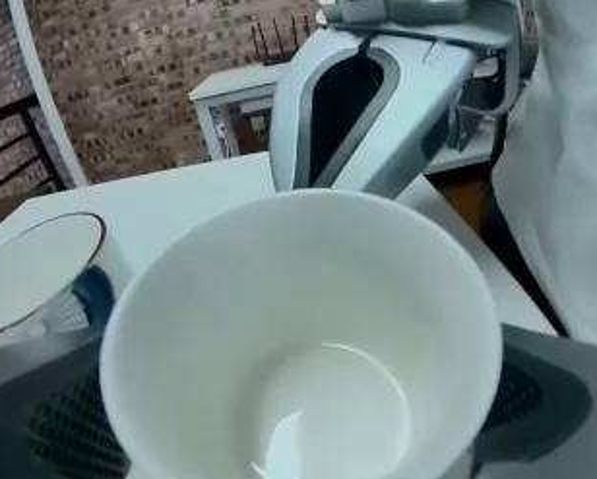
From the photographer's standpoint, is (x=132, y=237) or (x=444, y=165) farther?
(x=444, y=165)

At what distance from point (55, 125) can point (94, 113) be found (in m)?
0.294

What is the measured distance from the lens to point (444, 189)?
1.565 metres

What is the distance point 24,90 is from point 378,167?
2645 millimetres

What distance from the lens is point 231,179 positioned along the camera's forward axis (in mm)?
343

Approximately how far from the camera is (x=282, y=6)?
1.415m

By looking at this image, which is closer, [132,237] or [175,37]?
[132,237]

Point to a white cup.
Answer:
(301, 348)

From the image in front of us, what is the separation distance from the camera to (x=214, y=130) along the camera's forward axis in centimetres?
112.0

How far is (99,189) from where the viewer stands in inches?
15.23

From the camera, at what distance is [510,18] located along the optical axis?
83 millimetres

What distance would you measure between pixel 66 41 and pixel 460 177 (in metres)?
2.713

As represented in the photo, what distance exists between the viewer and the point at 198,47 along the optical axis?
1.513 metres

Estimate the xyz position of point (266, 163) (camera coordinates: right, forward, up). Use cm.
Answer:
(-4.1, 36.0, 9.5)

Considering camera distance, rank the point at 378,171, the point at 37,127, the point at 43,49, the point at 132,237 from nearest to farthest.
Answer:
1. the point at 378,171
2. the point at 132,237
3. the point at 43,49
4. the point at 37,127

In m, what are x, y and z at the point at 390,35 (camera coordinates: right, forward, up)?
(0.044, 0.112, 0.093)

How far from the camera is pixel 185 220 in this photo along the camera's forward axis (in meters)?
0.288
